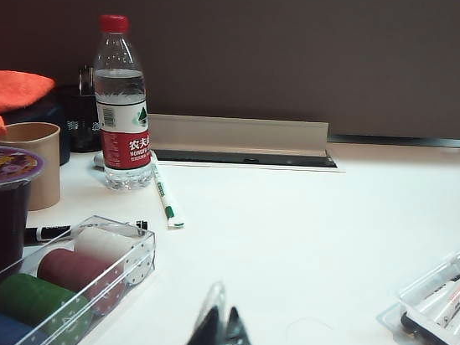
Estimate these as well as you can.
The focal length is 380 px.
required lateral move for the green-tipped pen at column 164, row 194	left
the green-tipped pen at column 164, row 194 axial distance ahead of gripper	36.6 centimeters
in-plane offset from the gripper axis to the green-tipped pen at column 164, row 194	left 12.2 centimeters / down 19.8 centimeters
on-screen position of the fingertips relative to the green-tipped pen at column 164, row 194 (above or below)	below
